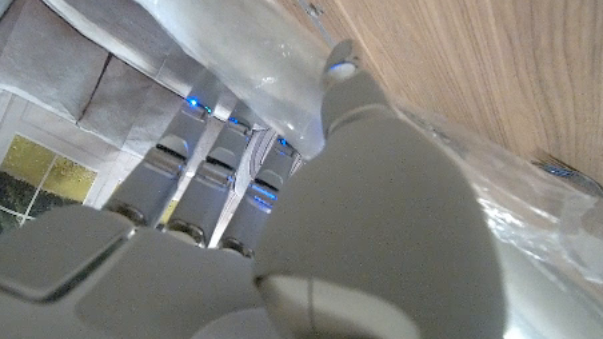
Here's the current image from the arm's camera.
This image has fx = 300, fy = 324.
* **depth reading for the spot at pixel (110, 63) (inches):** 22.7
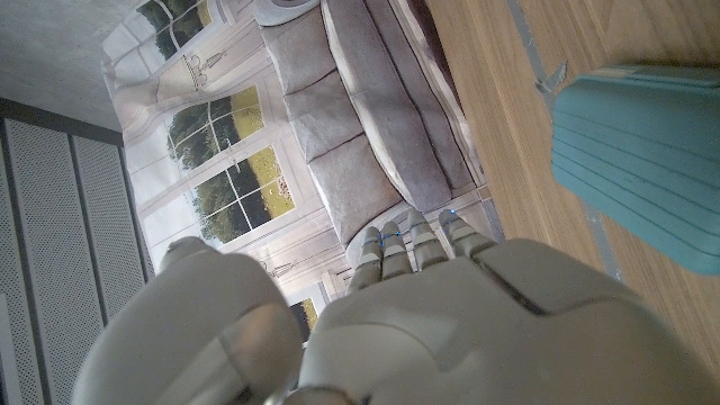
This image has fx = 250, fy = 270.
* **depth reading for the spot at pixel (448, 207) (inches):** 20.9
